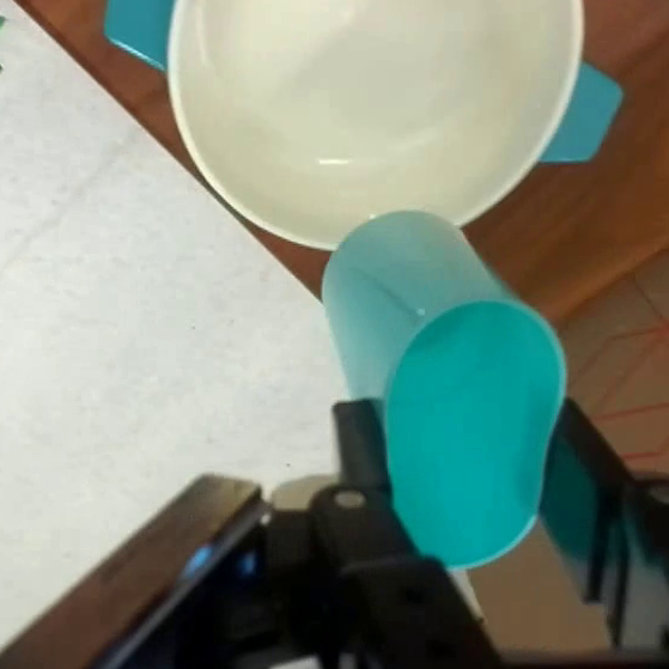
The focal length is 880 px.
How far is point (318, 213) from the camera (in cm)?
31.1
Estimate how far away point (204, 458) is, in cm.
147.1
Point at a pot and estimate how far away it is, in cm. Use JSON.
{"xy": [369, 66], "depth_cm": 32.1}
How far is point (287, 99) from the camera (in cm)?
32.5
